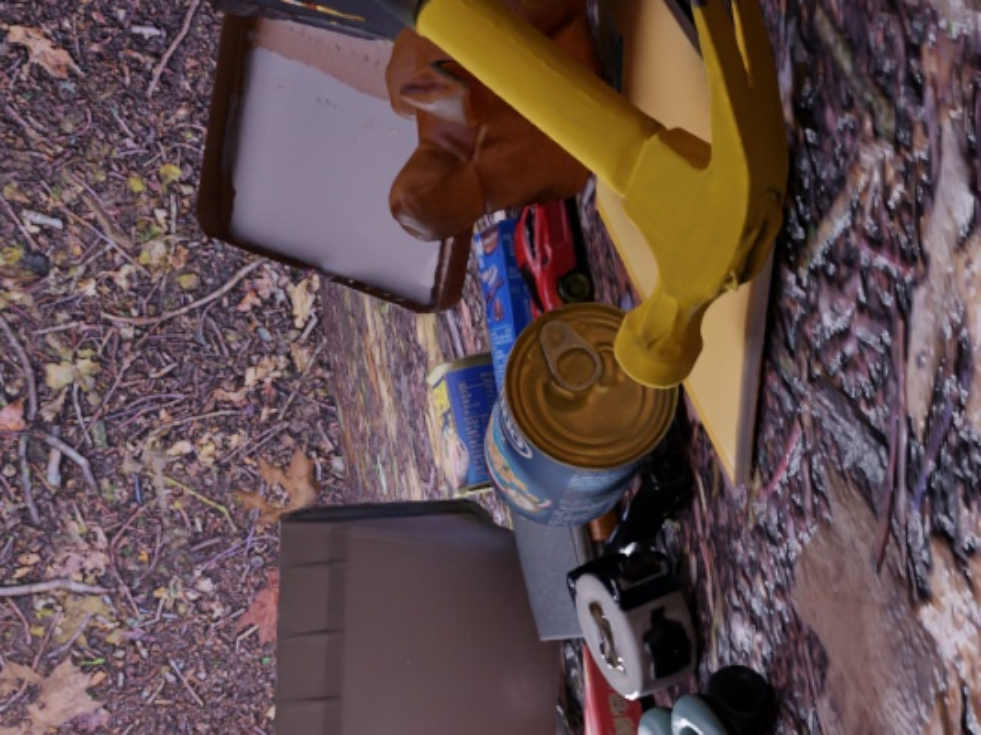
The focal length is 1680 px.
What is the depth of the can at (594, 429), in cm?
76.6
